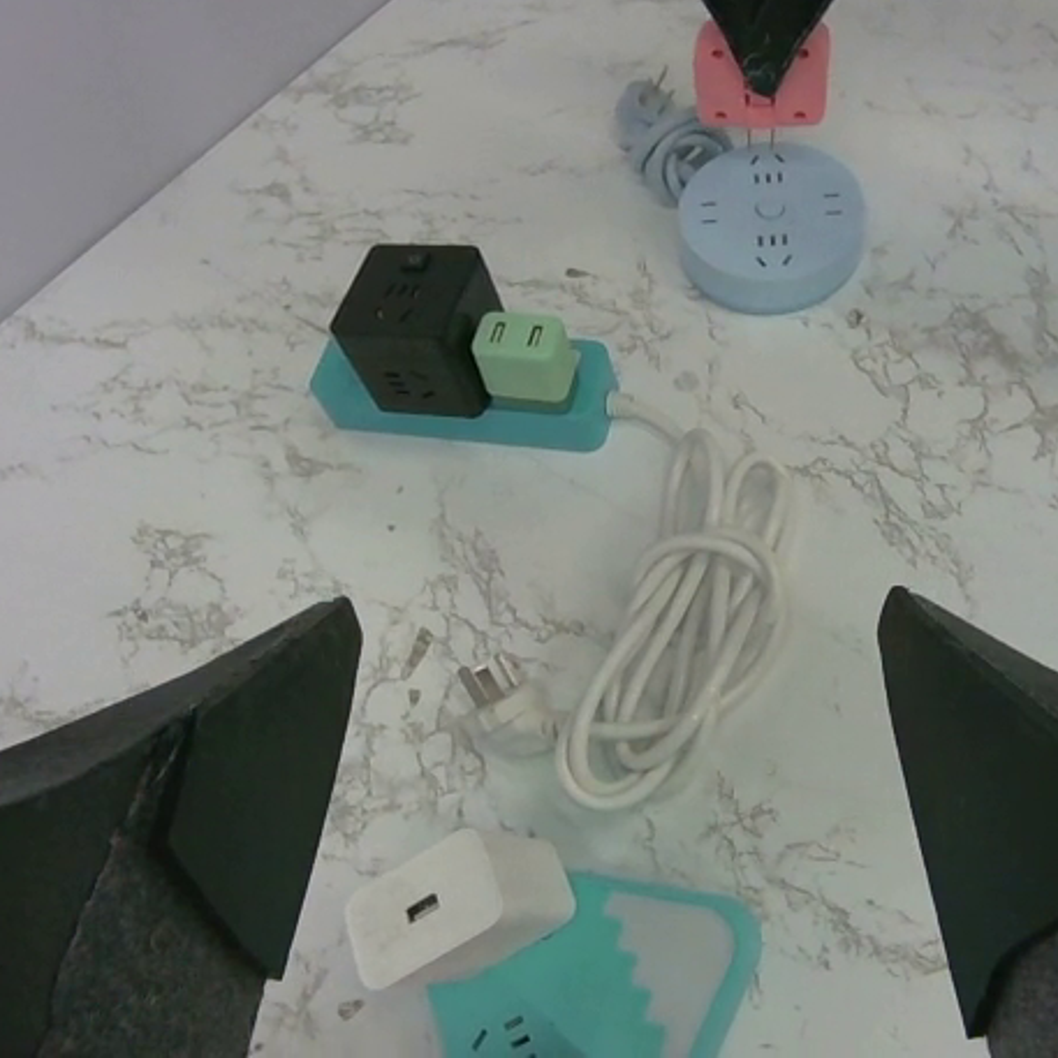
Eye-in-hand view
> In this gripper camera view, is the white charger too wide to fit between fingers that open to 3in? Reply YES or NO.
NO.
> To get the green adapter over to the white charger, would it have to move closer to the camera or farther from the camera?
Closer.
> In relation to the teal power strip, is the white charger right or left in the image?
Left.
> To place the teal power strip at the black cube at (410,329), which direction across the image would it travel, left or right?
Left.
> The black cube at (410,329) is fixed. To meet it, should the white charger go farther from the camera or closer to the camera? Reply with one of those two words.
Farther.
